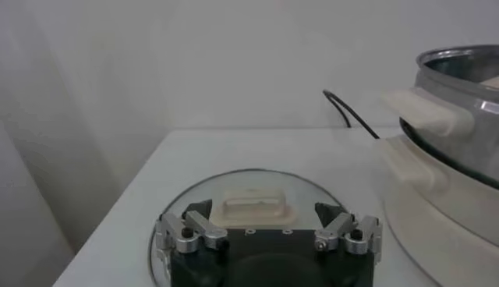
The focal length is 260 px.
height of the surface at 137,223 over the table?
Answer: roughly 0.0 cm
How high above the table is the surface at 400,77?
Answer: roughly 11.3 cm
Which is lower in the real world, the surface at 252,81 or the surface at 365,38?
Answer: the surface at 252,81
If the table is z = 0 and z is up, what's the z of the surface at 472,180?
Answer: roughly 14.3 cm
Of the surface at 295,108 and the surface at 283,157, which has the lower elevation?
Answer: the surface at 283,157
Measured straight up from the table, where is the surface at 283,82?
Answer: roughly 10.8 cm
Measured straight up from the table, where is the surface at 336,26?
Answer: roughly 22.2 cm
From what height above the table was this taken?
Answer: roughly 28.7 cm
